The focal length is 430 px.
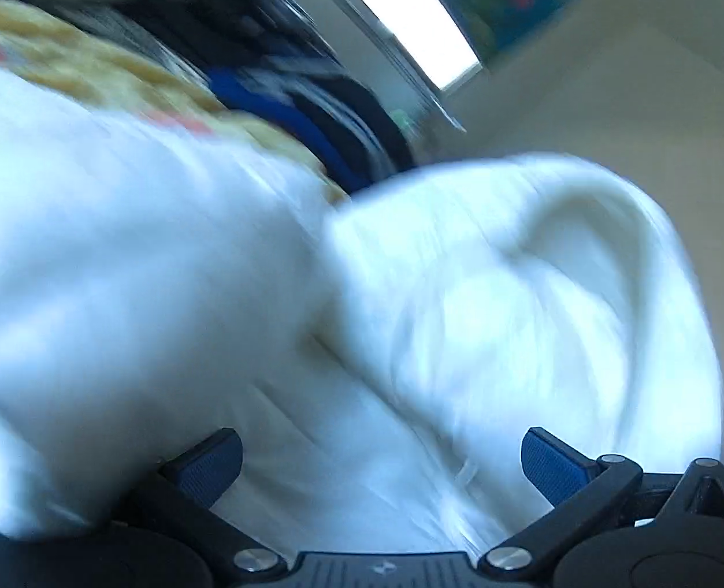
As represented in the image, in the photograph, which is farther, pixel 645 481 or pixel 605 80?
pixel 605 80

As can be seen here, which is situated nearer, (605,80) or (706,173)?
(706,173)

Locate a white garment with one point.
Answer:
(157, 267)

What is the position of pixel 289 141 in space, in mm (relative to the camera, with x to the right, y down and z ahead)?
(-69, -144, 386)

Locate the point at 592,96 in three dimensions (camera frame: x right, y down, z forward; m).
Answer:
(1.440, -1.293, 2.263)

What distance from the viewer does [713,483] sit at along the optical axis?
0.066m

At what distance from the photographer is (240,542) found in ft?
0.203

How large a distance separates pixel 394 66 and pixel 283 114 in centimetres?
174.0

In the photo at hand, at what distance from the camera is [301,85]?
0.506 meters

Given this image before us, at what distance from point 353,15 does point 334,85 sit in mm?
1517

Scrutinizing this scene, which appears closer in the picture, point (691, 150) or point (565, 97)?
point (691, 150)

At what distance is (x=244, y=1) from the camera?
59.7cm

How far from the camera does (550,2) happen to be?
1883mm

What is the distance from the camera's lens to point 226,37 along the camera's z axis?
1.931ft

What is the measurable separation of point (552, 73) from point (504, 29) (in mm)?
559

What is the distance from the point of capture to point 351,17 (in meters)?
1.664

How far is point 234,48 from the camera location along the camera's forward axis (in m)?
0.583

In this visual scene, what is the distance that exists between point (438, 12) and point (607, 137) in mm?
1209
